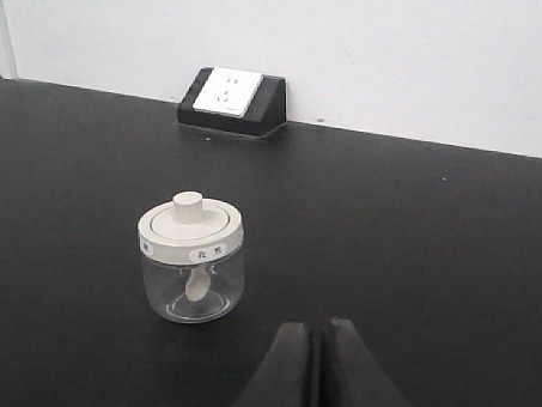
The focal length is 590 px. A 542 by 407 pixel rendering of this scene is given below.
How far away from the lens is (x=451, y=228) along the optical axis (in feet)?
2.008

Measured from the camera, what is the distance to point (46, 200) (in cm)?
68.9

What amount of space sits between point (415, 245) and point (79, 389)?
13.09 inches

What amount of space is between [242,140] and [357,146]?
16.5cm

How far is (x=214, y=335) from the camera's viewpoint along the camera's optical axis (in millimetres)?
463

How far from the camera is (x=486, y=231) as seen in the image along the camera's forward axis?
60.5cm

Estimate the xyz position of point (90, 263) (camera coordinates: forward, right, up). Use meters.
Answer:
(0.565, -0.168, -0.057)

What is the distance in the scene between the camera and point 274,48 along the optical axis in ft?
2.947

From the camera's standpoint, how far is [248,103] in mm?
882

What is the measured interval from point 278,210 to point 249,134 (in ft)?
0.800

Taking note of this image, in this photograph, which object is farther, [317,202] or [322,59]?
[322,59]

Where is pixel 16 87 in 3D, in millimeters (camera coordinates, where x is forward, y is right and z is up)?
(1097, -451, 205)

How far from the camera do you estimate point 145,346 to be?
456 millimetres

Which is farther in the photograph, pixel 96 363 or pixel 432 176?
pixel 432 176

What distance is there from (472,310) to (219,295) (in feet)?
0.690

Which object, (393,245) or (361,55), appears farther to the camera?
(361,55)

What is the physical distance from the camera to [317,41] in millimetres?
862

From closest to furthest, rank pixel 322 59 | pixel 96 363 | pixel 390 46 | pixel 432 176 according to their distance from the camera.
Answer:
pixel 96 363, pixel 432 176, pixel 390 46, pixel 322 59

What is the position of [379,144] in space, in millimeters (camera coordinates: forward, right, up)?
(833, 155, 85)

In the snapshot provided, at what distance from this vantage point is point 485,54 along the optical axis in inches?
30.04

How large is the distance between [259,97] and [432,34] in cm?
26.5

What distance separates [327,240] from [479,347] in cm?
19.8

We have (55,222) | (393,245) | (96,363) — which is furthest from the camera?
(55,222)
